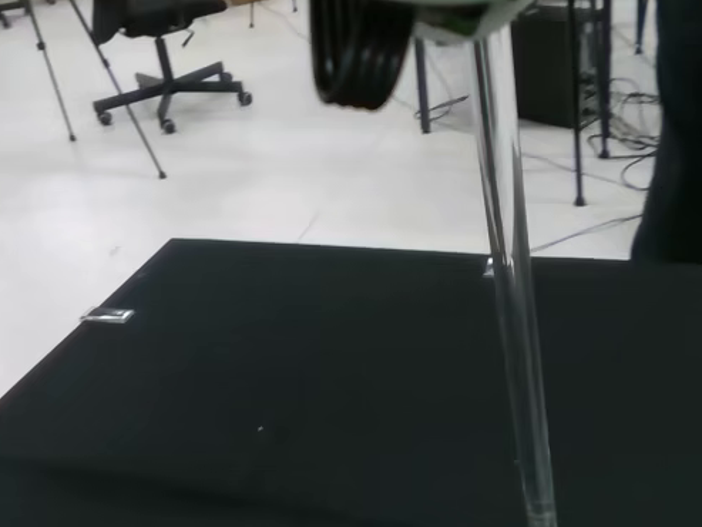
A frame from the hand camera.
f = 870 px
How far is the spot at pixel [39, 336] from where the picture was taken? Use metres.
roughly 2.161 m

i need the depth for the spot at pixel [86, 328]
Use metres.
roughly 0.764 m

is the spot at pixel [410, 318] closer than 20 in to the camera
no

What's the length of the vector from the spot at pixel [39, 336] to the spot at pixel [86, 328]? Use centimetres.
roughly 150.4 cm

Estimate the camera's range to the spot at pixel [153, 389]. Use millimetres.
roughly 671 mm

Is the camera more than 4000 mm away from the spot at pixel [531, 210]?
no

